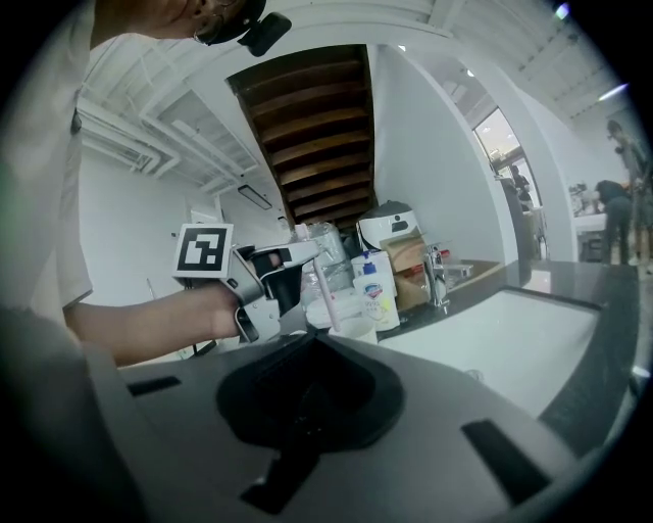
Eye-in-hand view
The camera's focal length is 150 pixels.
- Is it the spot at pixel x=259, y=129 or the spot at pixel x=238, y=169 that's farther from the camera? Tell me briefly.
- It's the spot at pixel x=238, y=169.
- Camera distance of the spot at pixel x=416, y=211 in metres? Roughly is fine. Tell me briefly.
- Approximately 1.3 m.
- So how far away from us is the spot at pixel x=249, y=148 in this picture in metres? Roughly is fine. Tell me briefly.
- Estimated at 1.6 m.
- camera to the spot at pixel x=227, y=134 distance pls
(in metres) Roughly is fine. Tell me briefly.
- About 1.4 m.
- Is the spot at pixel x=284, y=292 less than 0.53 m away from where the picture was taken? Write 1 for yes and 0 for no.
- 1
- The spot at pixel x=318, y=193 is how far from the camera in metres? Roughly is fine. Tell me briefly.
- It's about 1.9 m away.
- How far are the spot at pixel x=318, y=193 and the spot at pixel x=259, y=129 from each other in metres? Roughly is fine. Tell me briefly.
- Just about 1.0 m.
- What's the as-the-crow-flies distance from the spot at pixel x=227, y=134 to the spot at pixel x=416, y=211 in metres? Roughly is fine. Tell me briefly.
- roughly 2.4 m
